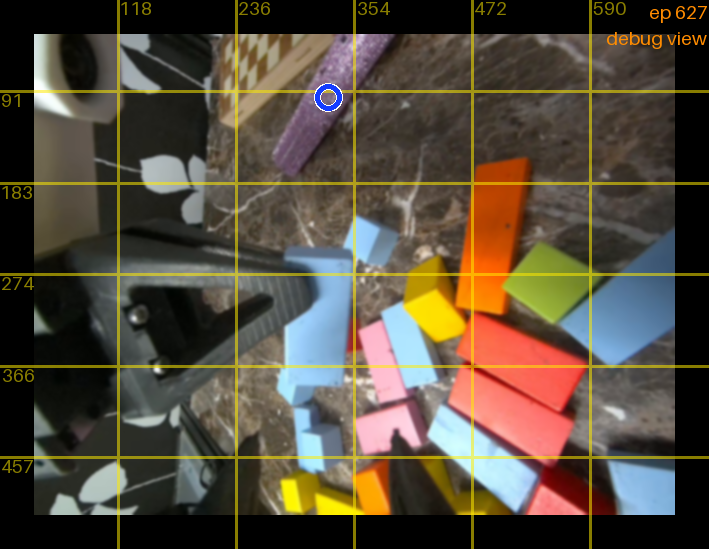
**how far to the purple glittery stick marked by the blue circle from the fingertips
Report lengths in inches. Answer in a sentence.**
Measured from the fingertips, the purple glittery stick marked by the blue circle is 10.9 in away.

